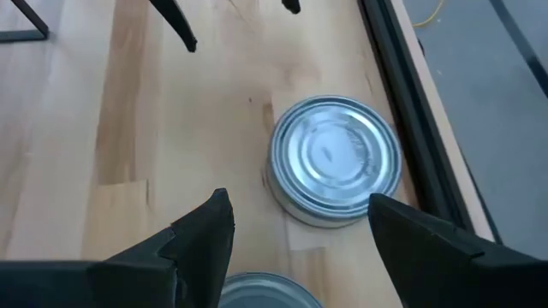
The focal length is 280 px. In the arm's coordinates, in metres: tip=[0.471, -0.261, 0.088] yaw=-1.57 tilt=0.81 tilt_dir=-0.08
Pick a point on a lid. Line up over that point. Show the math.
Lid: pixel (336, 156)
Going straight down, the gripper lands at: (283, 238)
Error right in the picture ≈ 0.028 m
Error up in the picture ≈ 0.044 m
Picture right, in the arm's axes = (cos(yaw), sin(yaw)) = (cos(-1.57), sin(-1.57)) = (0.001, -1.000)
Picture up, in the arm's axes = (-sin(yaw), cos(yaw)) = (1.000, 0.001)
Move = error right × picture right + error up × picture up = 0.028 × (0.001, -1.000) + 0.044 × (1.000, 0.001) = (0.044, -0.028) m
Goal = tip + move = (0.471, -0.261) + (0.044, -0.028) = (0.515, -0.289) m
Distance to move = √(0.044² + (-0.028)²) = 0.052 m
Lined up to begin with (within 0.02 m)? 0.052 ≥ 0.02, so no
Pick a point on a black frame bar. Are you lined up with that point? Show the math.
Black frame bar: pixel (23, 35)
Going straight down, the gripper lands at: (283, 238)
Error right in the picture ≈ -0.218 m
Error up in the picture ≈ 0.159 m
Picture right, in the arm's axes = (cos(yaw), sin(yaw)) = (cos(-1.57), sin(-1.57)) = (0.001, -1.000)
Picture up, in the arm's axes = (-sin(yaw), cos(yaw)) = (1.000, 0.001)
Move = error right × picture right + error up × picture up = -0.218 × (0.001, -1.000) + 0.159 × (1.000, 0.001) = (0.159, 0.218) m
Goal = tip + move = (0.471, -0.261) + (0.159, 0.218) = (0.630, -0.043) m
Distance to move = √(0.159² + 0.218²) = 0.270 m
Lined up (within 0.02 m)? 0.270 ≥ 0.02, so no
